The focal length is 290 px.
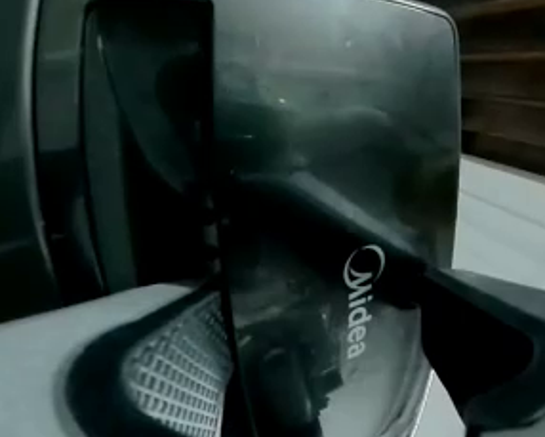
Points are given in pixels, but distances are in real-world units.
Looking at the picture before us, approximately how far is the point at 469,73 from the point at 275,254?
1.907m

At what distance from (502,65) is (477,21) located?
0.288m

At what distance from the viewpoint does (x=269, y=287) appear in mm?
90

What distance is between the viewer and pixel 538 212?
1.233 meters

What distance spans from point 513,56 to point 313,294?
1556 mm

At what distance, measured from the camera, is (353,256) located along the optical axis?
0.309 ft

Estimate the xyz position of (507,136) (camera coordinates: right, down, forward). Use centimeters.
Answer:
(139.2, -41.5, 131.7)

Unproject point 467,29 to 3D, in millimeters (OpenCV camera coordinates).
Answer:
(1045, -972, 1090)

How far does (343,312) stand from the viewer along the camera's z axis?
101 mm

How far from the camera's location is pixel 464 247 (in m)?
2.138

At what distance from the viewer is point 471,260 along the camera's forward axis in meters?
2.084

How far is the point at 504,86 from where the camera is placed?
3.702 ft

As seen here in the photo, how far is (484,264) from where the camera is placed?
1952mm

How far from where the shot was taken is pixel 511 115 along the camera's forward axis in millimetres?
1252

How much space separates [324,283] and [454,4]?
162.9cm

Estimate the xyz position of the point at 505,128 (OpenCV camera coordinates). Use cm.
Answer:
(138.8, -46.4, 131.6)
